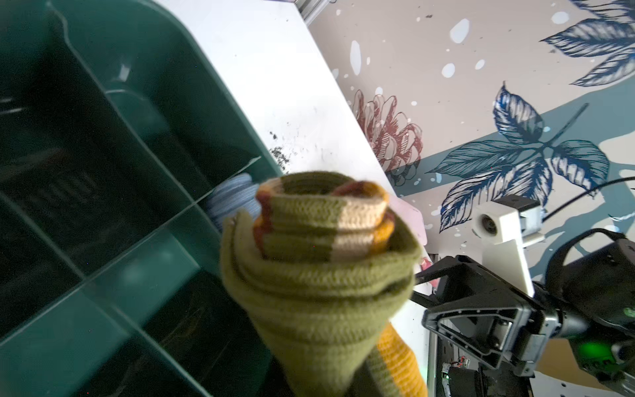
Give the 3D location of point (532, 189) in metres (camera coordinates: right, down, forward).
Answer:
(0.471, -0.008, 0.485)

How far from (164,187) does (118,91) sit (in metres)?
0.106

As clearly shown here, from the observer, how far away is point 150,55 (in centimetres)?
16.3

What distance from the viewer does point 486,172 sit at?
1.677 ft

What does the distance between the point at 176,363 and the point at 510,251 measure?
0.276m

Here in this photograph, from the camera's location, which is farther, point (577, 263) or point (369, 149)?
point (369, 149)

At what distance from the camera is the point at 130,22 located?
0.453ft

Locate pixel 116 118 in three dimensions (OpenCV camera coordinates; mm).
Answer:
(-115, -40, 129)

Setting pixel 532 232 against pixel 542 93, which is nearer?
pixel 532 232

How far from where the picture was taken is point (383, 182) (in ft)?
1.775

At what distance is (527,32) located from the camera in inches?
14.87

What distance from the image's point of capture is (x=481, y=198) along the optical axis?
0.544 metres

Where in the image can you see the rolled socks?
[319, 275]

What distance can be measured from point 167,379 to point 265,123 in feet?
0.909

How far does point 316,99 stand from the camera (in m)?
0.419

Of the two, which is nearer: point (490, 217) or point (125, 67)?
point (125, 67)

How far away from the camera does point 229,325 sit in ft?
0.650

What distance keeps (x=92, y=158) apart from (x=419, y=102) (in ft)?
1.798
